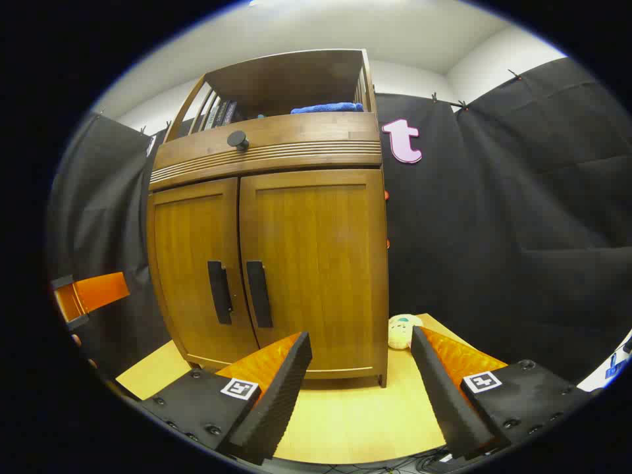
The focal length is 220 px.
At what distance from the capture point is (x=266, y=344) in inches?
16.44

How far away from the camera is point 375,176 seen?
0.377 metres

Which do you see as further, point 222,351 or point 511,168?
point 511,168

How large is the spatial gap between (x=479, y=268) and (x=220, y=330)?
116.1cm

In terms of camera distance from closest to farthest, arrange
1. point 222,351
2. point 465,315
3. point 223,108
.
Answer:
point 222,351 < point 223,108 < point 465,315

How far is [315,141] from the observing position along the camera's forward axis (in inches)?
15.47

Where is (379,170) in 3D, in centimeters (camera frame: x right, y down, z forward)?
(11.9, -14.8, 37.7)

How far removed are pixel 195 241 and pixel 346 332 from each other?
398 millimetres

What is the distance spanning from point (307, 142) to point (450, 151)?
0.958m

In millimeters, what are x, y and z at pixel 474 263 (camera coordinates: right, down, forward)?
(832, 156, 868)

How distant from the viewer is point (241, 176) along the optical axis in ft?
1.347

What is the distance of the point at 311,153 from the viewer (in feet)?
1.288

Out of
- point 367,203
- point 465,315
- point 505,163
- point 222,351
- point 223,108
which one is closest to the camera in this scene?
point 367,203

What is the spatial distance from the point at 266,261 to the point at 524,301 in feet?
3.328

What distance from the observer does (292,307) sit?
406 millimetres

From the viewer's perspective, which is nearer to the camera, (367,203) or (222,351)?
(367,203)

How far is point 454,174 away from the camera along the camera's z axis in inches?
35.30

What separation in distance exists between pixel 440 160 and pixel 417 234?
48.6 centimetres

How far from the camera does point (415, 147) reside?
0.938m

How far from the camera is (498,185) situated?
27.51 inches

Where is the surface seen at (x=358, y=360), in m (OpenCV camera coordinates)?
(0.086, 0.328, 0.405)

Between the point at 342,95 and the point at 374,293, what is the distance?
0.803 meters

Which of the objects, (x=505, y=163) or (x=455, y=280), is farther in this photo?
(x=455, y=280)
